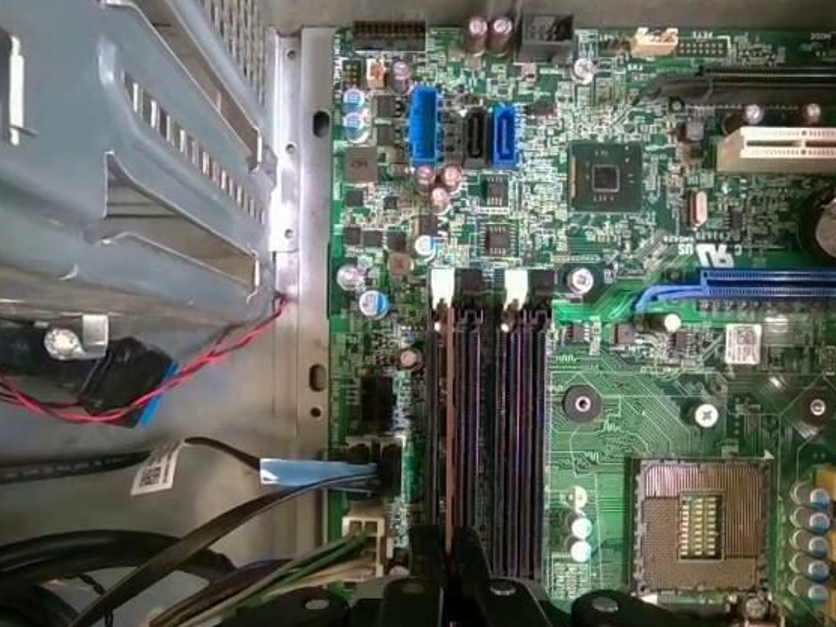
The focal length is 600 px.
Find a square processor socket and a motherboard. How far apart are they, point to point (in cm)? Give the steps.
Square processor socket: at (699, 514), depth ≈ 18.8 cm
Motherboard: at (606, 262), depth ≈ 18.8 cm
Difference across the image ≈ 8.6 cm
Depth difference = 18.8 − 18.8 = 0.0 cm
Straight-line distance = √(difference across the image² + depth difference²) = √(8.6² + 0.0²) = 8.6 cm
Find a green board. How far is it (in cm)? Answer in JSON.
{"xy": [754, 360], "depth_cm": 18.8}
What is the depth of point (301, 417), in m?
0.20
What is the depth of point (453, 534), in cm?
16.1
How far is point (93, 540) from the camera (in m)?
0.16
